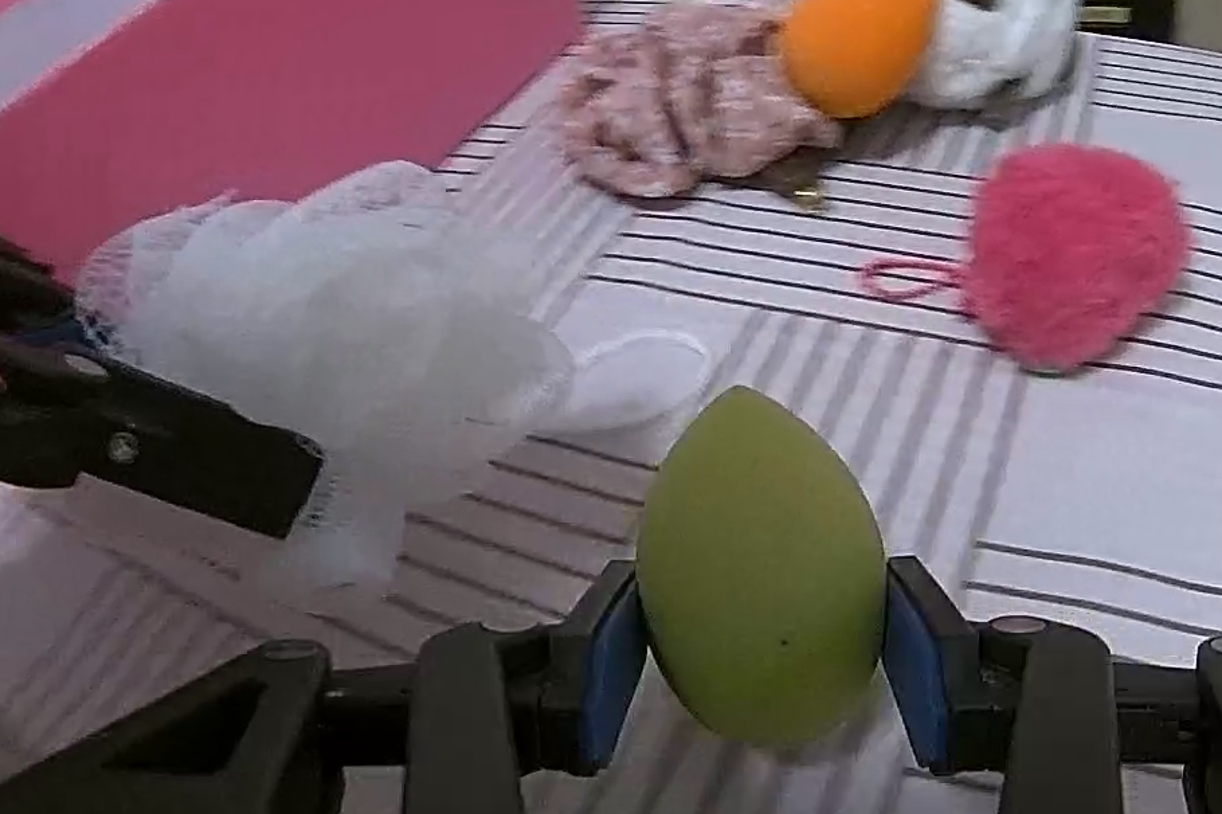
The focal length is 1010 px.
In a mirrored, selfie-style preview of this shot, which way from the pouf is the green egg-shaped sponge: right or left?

Left

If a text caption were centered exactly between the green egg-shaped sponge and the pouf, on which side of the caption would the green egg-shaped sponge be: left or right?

Right

